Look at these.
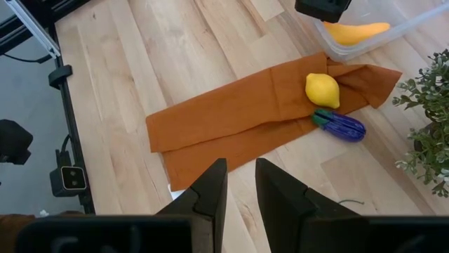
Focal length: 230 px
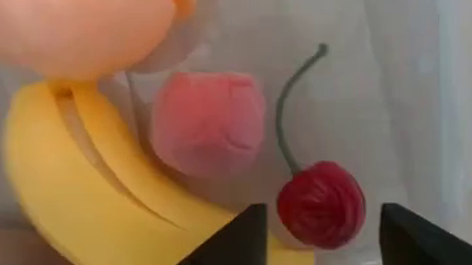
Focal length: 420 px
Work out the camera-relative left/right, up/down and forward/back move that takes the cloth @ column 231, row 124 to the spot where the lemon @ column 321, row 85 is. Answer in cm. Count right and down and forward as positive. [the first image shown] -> (12.9, -5.5, -4.9)
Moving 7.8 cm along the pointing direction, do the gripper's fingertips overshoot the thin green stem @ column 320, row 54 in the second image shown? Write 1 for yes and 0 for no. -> 1
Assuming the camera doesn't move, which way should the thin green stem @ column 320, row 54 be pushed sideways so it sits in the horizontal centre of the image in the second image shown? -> left
